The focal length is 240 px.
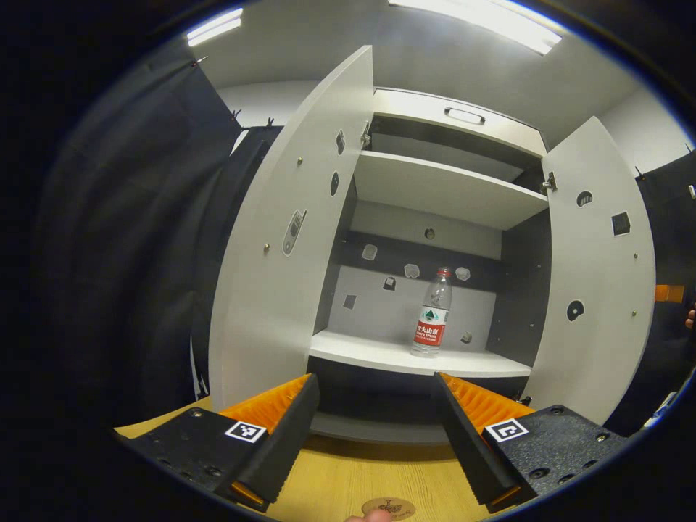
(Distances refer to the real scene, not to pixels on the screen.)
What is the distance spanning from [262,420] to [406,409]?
0.52m

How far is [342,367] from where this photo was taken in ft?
1.81

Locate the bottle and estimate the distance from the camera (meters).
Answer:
(432, 313), 0.434 meters

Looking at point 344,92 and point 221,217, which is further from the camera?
point 221,217

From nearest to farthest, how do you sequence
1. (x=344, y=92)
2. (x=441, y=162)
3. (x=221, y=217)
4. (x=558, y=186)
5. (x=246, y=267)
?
(x=246, y=267) → (x=344, y=92) → (x=558, y=186) → (x=441, y=162) → (x=221, y=217)

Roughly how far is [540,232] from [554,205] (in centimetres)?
8.7

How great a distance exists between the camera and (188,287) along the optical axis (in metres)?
0.71

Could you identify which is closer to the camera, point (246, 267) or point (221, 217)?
point (246, 267)

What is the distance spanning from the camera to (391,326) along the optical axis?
0.59 metres

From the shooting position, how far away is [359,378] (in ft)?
1.78

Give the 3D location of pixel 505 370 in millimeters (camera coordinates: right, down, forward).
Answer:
(296, 244, 322)

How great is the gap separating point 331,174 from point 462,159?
18.37 inches

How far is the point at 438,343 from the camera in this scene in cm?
42.5

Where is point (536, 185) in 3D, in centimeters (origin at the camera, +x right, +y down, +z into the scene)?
(47.3, -22.8, 41.9)

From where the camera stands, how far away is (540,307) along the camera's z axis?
0.35 metres

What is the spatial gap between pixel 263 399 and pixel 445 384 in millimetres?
109

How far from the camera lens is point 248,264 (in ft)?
0.51

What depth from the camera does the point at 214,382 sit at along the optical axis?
0.400 ft
